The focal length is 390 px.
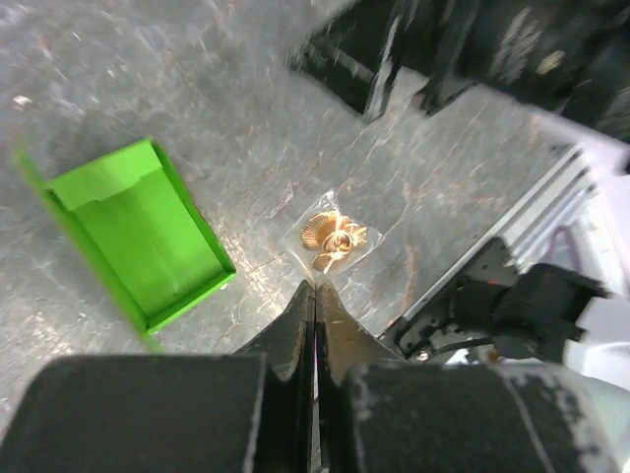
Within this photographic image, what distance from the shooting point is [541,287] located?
34.8cm

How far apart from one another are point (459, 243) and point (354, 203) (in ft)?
0.504

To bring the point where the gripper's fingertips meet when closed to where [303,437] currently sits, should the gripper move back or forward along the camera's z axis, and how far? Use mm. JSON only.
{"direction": "back", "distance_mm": 86}

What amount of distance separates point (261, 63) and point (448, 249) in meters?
0.289

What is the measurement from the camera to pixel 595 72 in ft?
0.555

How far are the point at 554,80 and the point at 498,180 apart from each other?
1.099ft

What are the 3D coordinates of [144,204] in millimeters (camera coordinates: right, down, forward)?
(-143, -27, 311)

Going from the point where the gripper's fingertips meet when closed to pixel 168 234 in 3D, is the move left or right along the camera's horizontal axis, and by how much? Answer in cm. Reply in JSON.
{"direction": "left", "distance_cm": 12.4}

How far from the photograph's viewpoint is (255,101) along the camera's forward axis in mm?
351

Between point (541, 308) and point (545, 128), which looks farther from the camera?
point (545, 128)

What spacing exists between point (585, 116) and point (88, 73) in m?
0.331

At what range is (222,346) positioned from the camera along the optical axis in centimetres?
34.4

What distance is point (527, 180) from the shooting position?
0.518 metres

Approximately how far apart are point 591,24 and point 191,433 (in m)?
0.218

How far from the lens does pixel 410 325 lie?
1.402ft

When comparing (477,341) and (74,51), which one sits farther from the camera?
(477,341)

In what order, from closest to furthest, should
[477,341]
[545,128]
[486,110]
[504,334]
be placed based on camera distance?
[504,334] → [477,341] → [486,110] → [545,128]

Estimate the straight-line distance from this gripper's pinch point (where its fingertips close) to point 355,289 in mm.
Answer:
259

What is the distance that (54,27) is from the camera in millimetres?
282

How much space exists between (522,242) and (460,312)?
0.163 m

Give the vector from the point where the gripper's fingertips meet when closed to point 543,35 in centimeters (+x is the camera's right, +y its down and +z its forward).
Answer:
(10.5, -11.2, 2.6)

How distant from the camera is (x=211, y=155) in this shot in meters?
0.334

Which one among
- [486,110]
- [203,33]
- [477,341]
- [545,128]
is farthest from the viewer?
[545,128]

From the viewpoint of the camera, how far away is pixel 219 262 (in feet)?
1.108

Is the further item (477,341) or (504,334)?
(477,341)

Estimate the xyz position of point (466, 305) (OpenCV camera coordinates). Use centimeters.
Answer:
(15.9, 7.5, 42.2)

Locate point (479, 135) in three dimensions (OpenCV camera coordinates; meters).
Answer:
(0.197, -0.126, 0.477)
